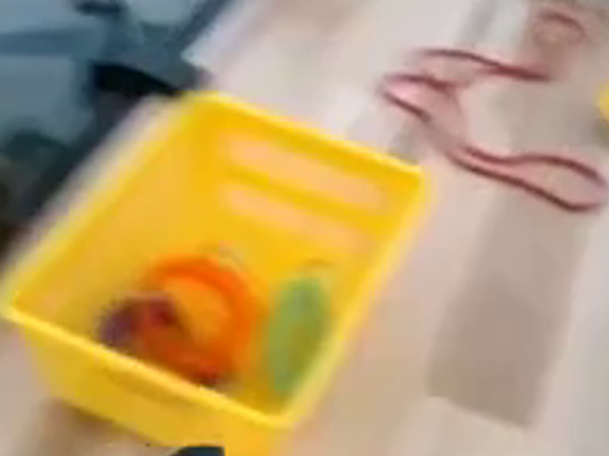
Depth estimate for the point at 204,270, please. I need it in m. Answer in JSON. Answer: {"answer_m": 0.405}
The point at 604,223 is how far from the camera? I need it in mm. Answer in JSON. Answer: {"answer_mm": 509}
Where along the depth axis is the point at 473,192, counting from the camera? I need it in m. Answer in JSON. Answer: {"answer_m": 0.516}
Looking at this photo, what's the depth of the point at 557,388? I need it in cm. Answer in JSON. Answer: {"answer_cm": 42.1}
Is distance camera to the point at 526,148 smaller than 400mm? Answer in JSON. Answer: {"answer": false}
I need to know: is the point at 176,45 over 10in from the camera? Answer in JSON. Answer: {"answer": true}
